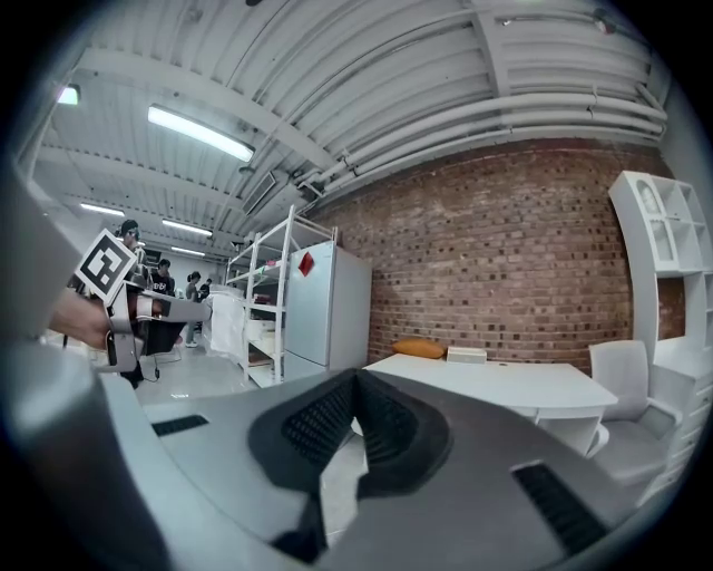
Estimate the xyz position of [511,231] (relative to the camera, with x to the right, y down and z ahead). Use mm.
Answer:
(1122, -406, 955)

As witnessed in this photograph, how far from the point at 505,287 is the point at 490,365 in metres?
0.540

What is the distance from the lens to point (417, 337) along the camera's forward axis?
129.9cm

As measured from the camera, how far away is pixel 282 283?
1399 millimetres

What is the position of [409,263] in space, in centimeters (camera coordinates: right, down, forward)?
(43.8, -20.0, 143.1)

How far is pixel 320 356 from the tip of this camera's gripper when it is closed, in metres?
1.077

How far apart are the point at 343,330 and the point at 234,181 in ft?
9.745

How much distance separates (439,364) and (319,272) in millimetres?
1021

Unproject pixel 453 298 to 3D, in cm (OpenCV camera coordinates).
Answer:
(71.4, 8.8, 117.4)

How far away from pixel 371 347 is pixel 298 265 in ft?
3.260

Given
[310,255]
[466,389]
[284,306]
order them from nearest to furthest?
[466,389] < [310,255] < [284,306]

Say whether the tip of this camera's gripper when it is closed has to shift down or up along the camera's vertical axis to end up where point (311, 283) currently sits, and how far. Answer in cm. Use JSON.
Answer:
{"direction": "up", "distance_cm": 7.3}

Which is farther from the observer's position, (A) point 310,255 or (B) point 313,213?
(B) point 313,213

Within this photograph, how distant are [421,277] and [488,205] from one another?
808mm

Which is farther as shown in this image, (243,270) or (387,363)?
(243,270)

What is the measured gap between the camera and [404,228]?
150.2 cm

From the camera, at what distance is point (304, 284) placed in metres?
1.254

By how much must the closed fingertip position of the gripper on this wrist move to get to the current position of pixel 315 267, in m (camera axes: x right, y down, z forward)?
(-0.312, -0.196, 1.098)

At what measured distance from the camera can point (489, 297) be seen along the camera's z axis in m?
1.018

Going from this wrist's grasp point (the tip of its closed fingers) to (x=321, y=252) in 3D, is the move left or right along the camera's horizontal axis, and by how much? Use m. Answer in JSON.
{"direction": "left", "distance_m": 0.268}

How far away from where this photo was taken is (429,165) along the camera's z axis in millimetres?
1417

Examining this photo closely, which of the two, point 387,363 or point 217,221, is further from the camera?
point 217,221

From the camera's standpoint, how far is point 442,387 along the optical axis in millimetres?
651

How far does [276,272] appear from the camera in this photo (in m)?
1.698

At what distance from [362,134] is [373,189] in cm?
65.7

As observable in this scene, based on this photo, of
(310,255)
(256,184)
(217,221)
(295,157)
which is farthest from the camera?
(217,221)

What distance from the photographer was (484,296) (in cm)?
104.3
